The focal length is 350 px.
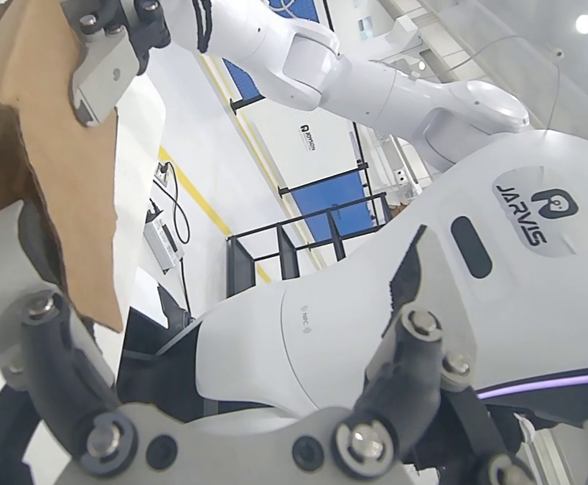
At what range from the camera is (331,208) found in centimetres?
228.1

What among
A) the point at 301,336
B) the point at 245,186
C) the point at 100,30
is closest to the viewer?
the point at 100,30

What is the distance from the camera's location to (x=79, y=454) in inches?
2.13

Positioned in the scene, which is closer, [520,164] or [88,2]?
[88,2]

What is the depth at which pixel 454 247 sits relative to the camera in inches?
15.05

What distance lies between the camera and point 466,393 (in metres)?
0.086

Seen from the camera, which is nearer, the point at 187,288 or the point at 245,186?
the point at 187,288

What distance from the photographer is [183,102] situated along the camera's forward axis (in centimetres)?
227.0

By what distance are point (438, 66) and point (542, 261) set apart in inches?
234.35

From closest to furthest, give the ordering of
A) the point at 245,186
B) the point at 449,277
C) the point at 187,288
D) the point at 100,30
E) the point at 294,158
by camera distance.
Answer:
the point at 449,277 < the point at 100,30 < the point at 187,288 < the point at 245,186 < the point at 294,158

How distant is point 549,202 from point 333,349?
282mm

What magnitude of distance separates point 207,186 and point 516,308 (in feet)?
7.177

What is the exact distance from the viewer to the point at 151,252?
4.984ft

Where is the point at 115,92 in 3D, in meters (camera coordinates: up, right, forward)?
(0.070, -0.082, 0.143)

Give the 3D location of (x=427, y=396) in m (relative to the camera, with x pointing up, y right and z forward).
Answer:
(-0.030, 0.026, 0.075)

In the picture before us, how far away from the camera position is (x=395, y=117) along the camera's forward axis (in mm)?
537

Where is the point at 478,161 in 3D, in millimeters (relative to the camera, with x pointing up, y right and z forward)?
(91, 205, 406)

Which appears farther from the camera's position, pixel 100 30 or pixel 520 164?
pixel 520 164

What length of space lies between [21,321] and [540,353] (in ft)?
1.240

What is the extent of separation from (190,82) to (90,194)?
109.23 inches

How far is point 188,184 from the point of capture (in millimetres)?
2053

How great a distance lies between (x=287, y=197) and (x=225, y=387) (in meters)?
3.739

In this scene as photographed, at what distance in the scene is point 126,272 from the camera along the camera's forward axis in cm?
44.1
